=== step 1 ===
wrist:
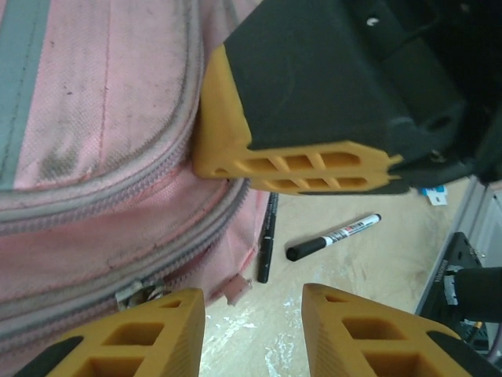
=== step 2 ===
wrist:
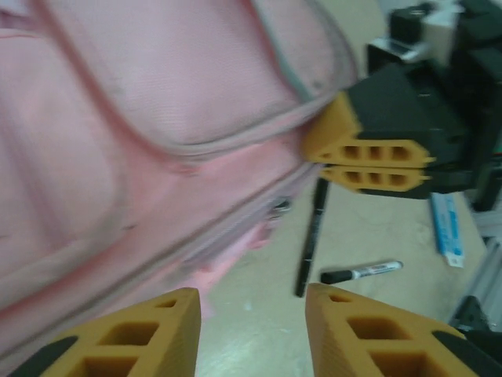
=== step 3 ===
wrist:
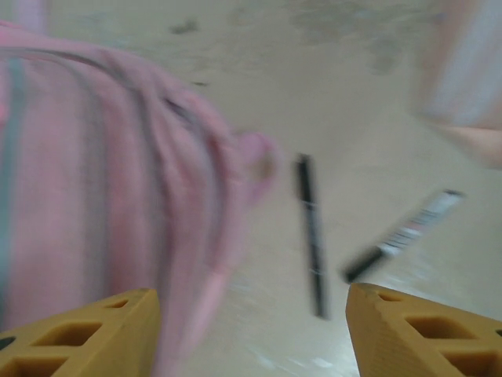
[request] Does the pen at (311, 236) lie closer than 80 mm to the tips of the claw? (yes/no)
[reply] No.
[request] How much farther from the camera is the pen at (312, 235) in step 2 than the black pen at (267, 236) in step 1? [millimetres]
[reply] 61 mm.
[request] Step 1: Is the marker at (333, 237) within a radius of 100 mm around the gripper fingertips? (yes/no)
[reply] No.
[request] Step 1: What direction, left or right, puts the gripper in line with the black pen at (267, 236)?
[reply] Right.
